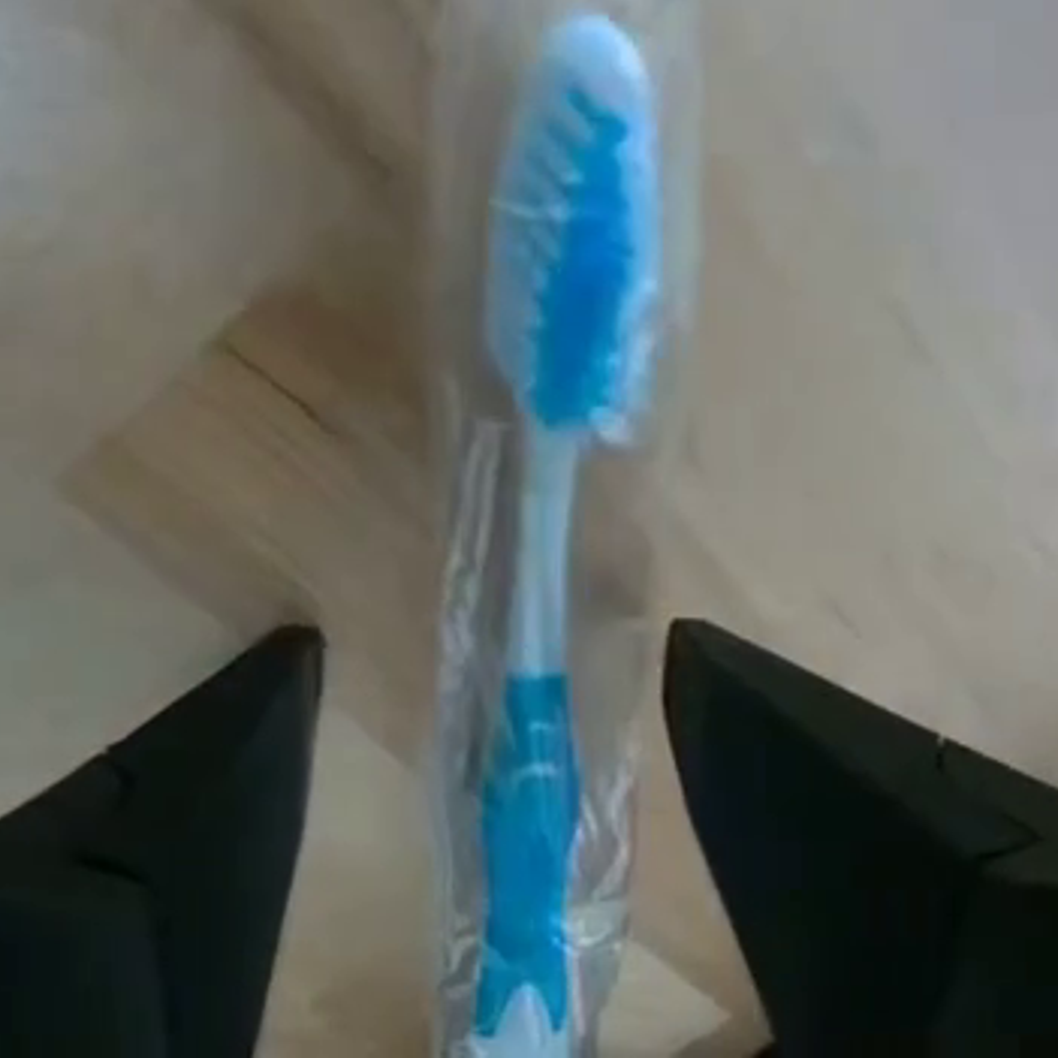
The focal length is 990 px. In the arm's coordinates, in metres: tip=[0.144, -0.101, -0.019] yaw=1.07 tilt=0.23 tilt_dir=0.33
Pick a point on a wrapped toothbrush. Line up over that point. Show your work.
Wrapped toothbrush: at (544, 547)
Spot straight below the gripper: (506, 673)
Error right in the picture ≈ 0.001 m
Error up in the picture ≈ 0.020 m
Picture right, in the arm's axes = (cos(yaw), sin(yaw)) = (cos(1.07), sin(1.07)) = (0.480, 0.877)
Picture up, in the arm's axes = (-sin(yaw), cos(yaw)) = (-0.877, 0.480)
Move = error right × picture right + error up × picture up = 0.001 × (0.480, 0.877) + 0.020 × (-0.877, 0.480) = (-0.017, 0.010) m
Target = tip + move = (0.144, -0.101) + (-0.017, 0.010) = (0.127, -0.091) m
Length of the move = √((-0.017)² + 0.010²) = 0.01972 m
Already lined up (within 0.02 m)? 0.01972 < 0.02, so yes
